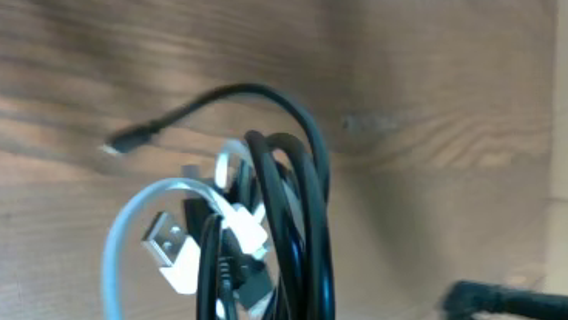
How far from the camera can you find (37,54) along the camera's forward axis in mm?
269

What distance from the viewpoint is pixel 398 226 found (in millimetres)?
505

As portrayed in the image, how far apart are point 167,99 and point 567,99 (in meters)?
0.716

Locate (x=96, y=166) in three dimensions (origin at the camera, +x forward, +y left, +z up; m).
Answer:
(0.291, 0.106, -0.004)

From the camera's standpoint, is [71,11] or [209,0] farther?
[209,0]

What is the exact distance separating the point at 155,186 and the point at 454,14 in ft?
1.376

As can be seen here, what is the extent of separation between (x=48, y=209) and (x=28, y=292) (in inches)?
1.75

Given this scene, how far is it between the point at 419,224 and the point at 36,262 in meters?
0.380

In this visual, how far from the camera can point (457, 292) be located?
0.652ft

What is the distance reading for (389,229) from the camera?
49.4 cm

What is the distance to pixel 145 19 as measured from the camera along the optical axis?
31.0cm

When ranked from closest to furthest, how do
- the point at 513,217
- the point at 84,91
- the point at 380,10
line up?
the point at 84,91, the point at 380,10, the point at 513,217

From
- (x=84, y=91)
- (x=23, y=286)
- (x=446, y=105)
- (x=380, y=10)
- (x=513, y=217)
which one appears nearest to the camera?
(x=23, y=286)

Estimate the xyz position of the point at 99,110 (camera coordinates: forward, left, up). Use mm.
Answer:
(292, 103, 27)

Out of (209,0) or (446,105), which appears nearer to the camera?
(209,0)

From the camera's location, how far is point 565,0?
0.796 m

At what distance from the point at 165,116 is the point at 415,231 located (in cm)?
31.7

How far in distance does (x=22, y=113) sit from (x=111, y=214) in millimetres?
72

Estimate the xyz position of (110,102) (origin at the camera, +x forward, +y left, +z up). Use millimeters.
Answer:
(297, 99, 32)

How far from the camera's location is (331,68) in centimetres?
42.6

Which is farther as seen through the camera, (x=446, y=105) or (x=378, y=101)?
(x=446, y=105)

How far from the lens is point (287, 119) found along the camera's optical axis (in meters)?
0.393

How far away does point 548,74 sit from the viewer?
792 mm
